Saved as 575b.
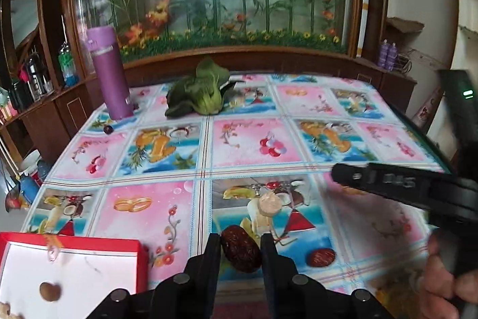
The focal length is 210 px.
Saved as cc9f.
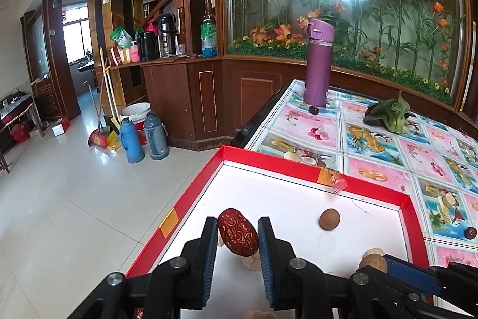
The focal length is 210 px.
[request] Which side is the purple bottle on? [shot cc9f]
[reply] right
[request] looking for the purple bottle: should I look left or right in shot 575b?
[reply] left
